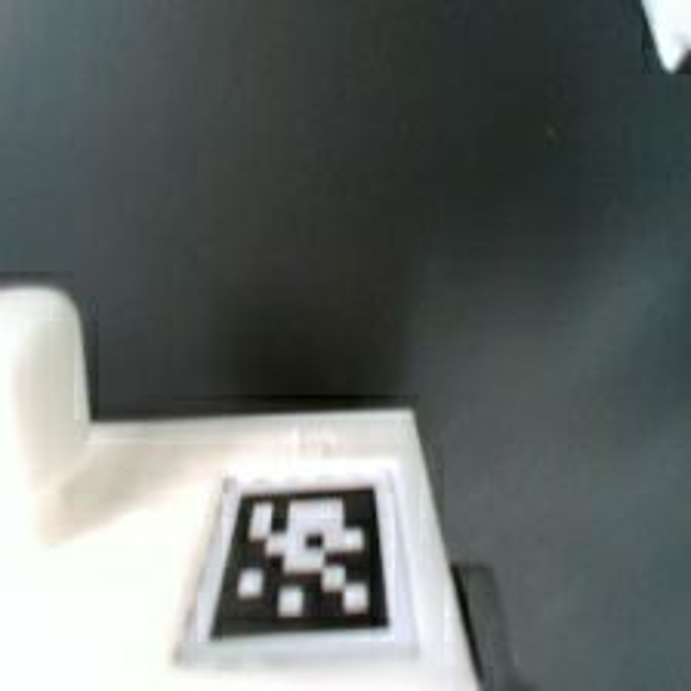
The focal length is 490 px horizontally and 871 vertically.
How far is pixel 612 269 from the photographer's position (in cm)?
10.4

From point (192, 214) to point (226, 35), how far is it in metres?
0.021

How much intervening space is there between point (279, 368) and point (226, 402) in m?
0.012

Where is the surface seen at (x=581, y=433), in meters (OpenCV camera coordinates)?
(0.052, 0.012, 0.110)

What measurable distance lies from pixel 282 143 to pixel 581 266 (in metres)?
0.064

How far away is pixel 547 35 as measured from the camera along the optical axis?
0.312 feet

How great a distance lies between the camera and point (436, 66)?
0.095m

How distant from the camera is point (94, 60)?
9.2 cm

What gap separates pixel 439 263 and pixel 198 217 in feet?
0.162

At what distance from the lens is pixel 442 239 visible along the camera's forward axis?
0.331ft

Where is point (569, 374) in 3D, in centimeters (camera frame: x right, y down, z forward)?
(4.8, 0.4, 10.7)

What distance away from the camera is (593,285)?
0.104 m

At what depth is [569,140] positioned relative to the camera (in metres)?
0.099

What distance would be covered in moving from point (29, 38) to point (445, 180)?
8.1 centimetres

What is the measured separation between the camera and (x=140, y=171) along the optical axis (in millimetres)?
96

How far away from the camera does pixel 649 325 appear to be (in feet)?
0.349

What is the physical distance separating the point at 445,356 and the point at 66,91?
81mm

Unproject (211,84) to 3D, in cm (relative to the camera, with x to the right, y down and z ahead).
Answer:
(-2.7, -2.8, 9.4)
